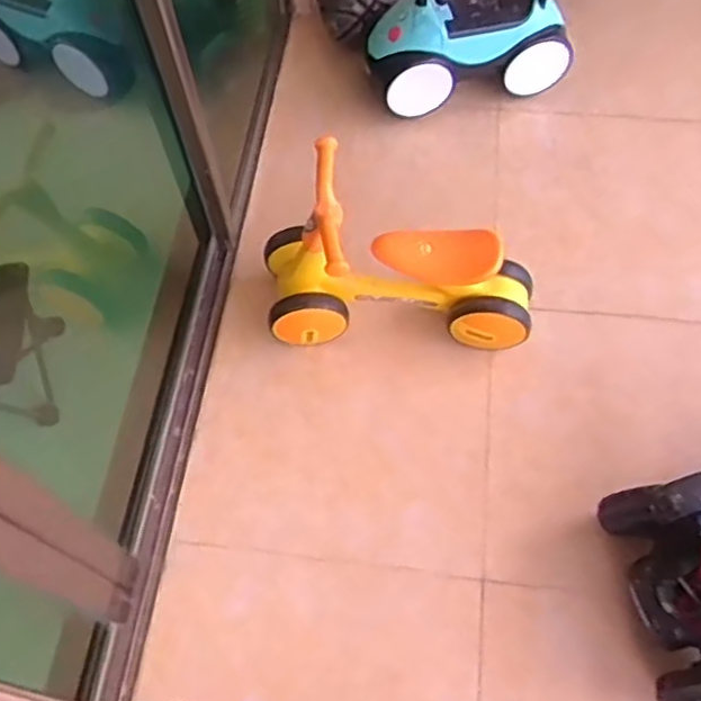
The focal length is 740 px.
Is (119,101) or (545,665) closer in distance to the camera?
(545,665)

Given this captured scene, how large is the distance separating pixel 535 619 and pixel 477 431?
1.101 feet

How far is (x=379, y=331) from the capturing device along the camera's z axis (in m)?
1.43

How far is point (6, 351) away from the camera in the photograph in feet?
4.52

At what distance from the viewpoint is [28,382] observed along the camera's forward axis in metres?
1.41

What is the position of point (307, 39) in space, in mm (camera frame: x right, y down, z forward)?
(-103, -752, 1766)

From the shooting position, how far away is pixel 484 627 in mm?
1319

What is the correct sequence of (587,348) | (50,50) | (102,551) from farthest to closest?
(50,50) → (587,348) → (102,551)

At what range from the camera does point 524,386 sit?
1475mm

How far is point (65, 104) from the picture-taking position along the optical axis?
5.728 feet

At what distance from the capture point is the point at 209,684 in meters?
1.28

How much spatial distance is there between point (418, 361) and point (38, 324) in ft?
2.41

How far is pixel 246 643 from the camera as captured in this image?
4.263ft

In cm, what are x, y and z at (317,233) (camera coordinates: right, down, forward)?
(-5.6, -20.1, 126.2)

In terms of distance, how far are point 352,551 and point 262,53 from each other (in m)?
1.19

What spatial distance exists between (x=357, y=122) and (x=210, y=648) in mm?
1152

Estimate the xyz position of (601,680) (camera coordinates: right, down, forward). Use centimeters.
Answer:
(42.2, 55.4, 128.1)

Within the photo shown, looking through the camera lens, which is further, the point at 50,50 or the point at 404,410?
the point at 50,50

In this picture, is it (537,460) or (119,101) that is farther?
(119,101)

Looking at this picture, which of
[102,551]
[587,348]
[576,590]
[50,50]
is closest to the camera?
[102,551]

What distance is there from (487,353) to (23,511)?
887 millimetres

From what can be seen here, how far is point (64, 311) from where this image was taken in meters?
1.46

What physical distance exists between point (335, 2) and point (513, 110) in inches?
19.86
